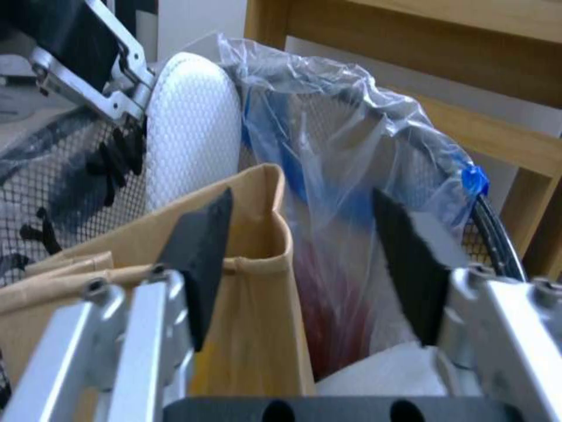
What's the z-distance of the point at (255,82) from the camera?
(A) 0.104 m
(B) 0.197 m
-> B
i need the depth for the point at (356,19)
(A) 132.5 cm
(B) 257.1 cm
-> A
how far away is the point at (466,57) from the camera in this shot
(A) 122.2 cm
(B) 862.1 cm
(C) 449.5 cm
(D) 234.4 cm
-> A
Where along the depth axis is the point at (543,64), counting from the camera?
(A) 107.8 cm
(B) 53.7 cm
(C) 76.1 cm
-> A
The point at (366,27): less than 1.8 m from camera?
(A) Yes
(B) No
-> A
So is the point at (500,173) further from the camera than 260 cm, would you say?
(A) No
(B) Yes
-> A
